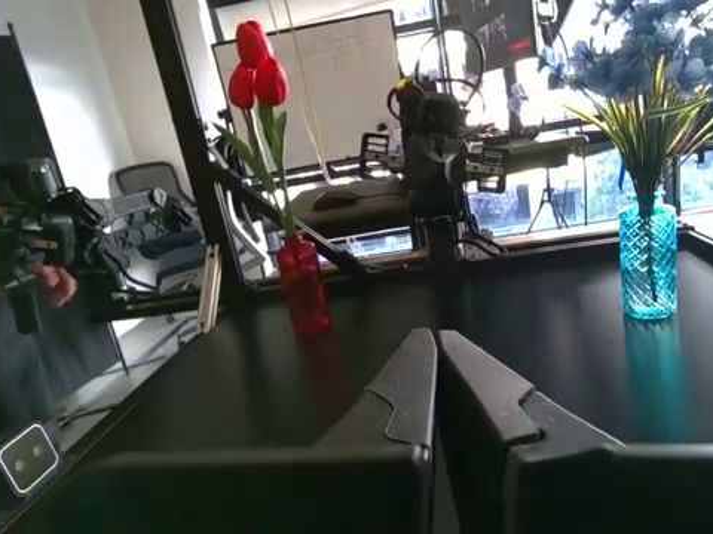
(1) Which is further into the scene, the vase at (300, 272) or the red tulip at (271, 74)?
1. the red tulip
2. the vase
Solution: 2. the vase
